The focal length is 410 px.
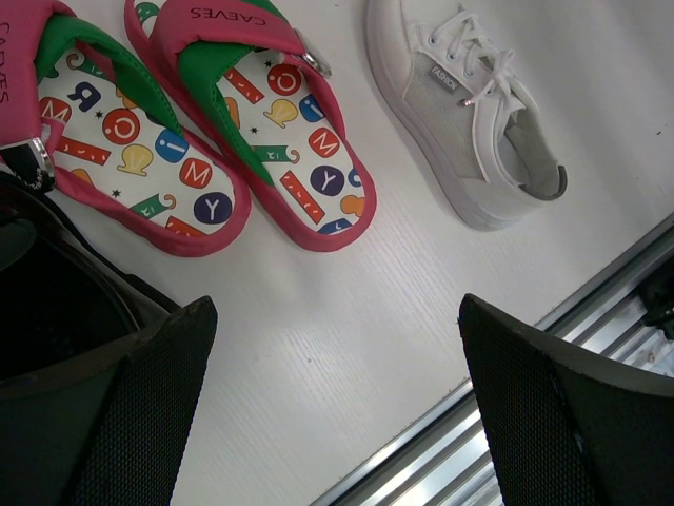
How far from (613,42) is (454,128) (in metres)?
0.254

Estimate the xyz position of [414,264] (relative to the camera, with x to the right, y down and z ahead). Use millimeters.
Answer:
(67, 7, 372)

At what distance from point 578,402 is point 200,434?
0.318m

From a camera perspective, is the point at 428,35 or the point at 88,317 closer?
the point at 88,317

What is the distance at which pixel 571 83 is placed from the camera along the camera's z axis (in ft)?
1.369

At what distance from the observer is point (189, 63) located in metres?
0.259

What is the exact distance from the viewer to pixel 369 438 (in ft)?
1.175

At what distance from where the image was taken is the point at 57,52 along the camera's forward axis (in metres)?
0.243

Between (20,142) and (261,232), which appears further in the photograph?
(261,232)

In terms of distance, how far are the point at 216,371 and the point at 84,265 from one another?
0.439ft

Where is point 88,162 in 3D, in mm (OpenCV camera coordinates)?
(-176, -65, 285)

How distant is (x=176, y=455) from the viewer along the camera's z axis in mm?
113

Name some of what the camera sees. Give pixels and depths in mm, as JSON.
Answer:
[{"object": "red flip-flops", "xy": [304, 157], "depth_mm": 317}]

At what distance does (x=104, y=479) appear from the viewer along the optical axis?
7.9 cm

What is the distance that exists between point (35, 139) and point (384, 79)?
26.0cm

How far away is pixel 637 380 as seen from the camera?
0.238 feet

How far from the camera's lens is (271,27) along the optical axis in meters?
0.269

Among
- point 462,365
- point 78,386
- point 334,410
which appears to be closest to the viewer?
point 78,386
